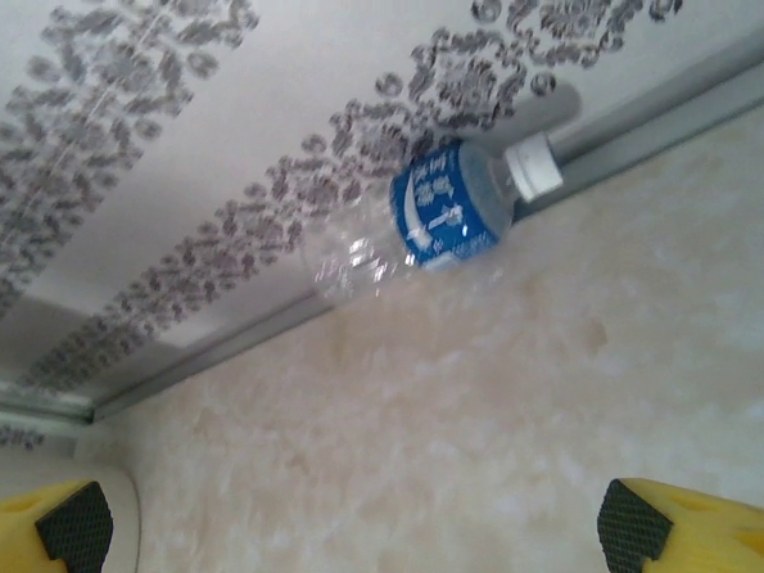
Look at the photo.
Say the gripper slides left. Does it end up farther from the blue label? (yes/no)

Yes.

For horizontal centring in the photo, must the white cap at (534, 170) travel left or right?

left

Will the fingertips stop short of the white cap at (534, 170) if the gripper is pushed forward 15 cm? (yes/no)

Yes.

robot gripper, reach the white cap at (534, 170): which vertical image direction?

up

